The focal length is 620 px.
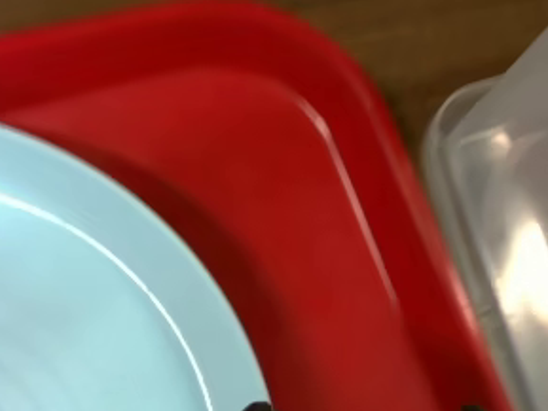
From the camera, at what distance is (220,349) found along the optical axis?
15.1 cm

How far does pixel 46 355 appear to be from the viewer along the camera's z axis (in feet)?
0.511

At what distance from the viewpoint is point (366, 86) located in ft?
0.580

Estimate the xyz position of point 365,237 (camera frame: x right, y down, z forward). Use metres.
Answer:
(0.027, 0.009, 0.178)

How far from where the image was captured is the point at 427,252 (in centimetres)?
16.9

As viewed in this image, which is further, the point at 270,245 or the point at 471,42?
the point at 471,42

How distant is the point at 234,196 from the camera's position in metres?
0.175

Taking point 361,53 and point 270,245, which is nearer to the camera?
point 270,245

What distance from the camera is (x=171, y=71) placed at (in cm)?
18.0

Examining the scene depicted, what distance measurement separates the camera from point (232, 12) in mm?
177

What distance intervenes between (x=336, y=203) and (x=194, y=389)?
0.064 meters

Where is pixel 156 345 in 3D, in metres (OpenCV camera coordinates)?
(-0.028, 0.034, 0.153)

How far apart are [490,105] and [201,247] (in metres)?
0.098

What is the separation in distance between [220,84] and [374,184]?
0.173 feet

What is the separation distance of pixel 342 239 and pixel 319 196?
1.4 cm

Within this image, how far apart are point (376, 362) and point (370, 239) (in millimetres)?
35

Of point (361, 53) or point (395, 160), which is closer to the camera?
point (395, 160)

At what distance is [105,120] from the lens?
17.4cm

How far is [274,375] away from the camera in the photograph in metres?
0.165

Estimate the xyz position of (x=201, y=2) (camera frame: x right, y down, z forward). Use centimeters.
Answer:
(-2.0, -5.8, 18.2)

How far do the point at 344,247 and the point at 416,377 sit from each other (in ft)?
0.140
